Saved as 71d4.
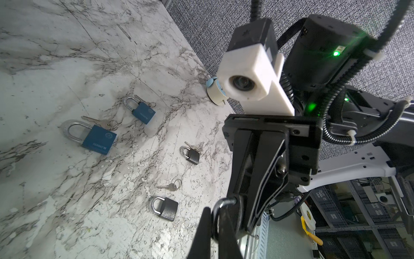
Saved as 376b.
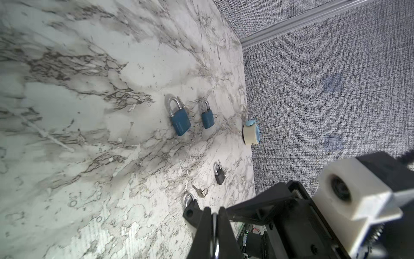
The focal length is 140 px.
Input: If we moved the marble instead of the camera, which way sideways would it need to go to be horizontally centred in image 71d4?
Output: right
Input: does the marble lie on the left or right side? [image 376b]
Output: left
